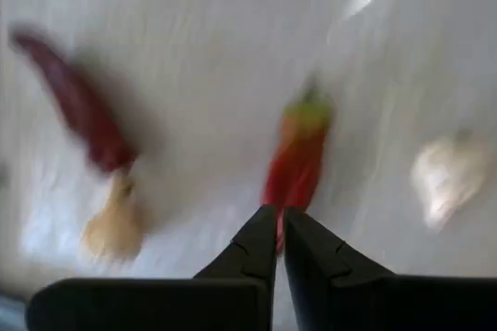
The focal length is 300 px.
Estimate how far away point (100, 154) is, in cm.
21.0
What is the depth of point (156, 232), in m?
0.250
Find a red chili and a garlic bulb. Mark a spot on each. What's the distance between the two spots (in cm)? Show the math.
Red chili: pixel (85, 109), depth: about 21.1 cm
Garlic bulb: pixel (451, 168), depth: about 20.1 cm
Gap in the image plane: about 25.7 cm
Depth gap = 21.1 - 20.1 = 1.0 cm
Total distance = sqrt(gap in the image plane^2 + depth gap^2) = sqrt(25.7^2 + 1.0^2) = 25.7 cm
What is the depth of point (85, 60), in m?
0.233
